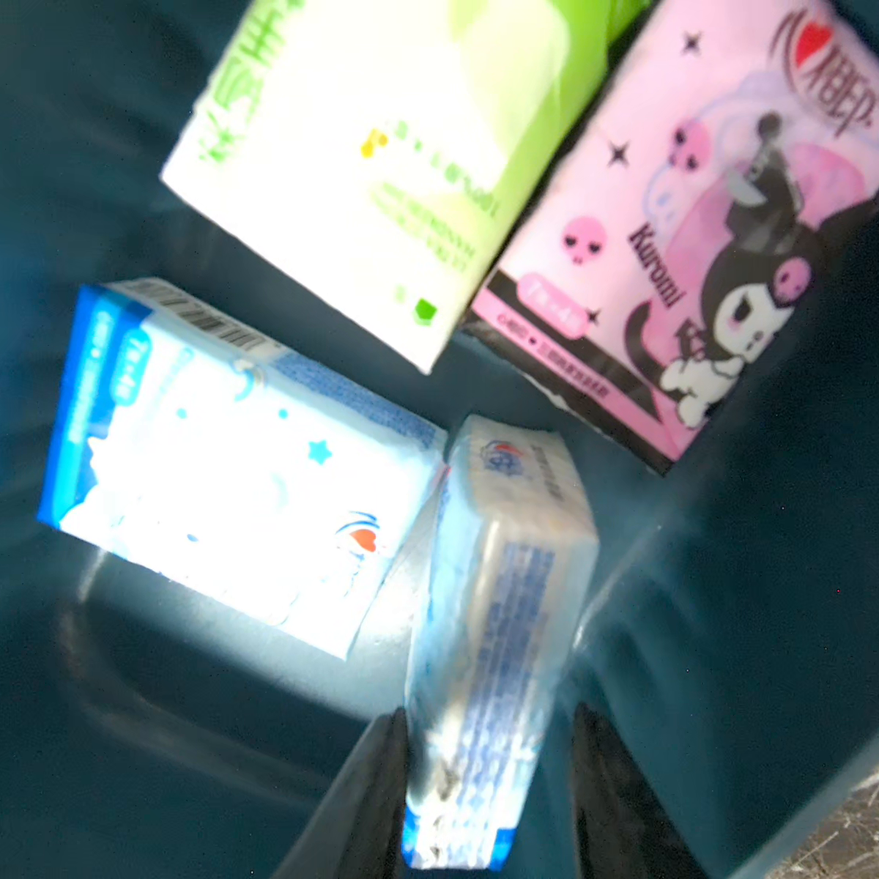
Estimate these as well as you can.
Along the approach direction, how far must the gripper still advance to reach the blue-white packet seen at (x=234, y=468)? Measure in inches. 1
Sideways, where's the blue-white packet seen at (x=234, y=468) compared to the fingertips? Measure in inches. 2 to the left
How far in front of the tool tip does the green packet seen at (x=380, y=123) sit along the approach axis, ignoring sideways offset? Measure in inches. 1
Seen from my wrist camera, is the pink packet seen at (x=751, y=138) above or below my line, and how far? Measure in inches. 4 up
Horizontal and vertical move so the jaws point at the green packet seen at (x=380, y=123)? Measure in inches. 1 to the left / 4 up
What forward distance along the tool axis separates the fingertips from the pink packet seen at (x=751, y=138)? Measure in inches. 1
